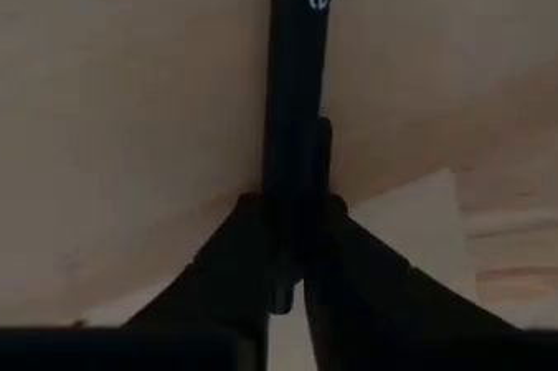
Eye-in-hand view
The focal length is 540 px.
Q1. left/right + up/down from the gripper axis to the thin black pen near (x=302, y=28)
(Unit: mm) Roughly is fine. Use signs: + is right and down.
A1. [0, -41]

